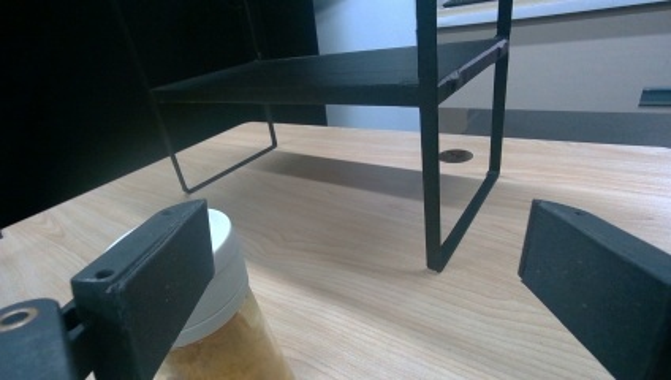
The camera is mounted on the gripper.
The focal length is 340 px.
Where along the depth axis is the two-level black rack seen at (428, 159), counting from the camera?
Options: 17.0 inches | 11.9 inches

11.9 inches

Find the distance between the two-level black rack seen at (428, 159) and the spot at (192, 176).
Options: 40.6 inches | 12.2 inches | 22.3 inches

22.3 inches

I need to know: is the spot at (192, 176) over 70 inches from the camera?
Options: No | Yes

No

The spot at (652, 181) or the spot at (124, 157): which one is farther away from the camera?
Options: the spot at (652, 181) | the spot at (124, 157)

the spot at (124, 157)

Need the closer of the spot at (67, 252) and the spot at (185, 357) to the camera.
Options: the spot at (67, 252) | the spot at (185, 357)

the spot at (185, 357)

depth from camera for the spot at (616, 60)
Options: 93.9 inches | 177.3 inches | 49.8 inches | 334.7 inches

49.8 inches

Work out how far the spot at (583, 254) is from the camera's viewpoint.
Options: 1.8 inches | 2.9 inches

2.9 inches

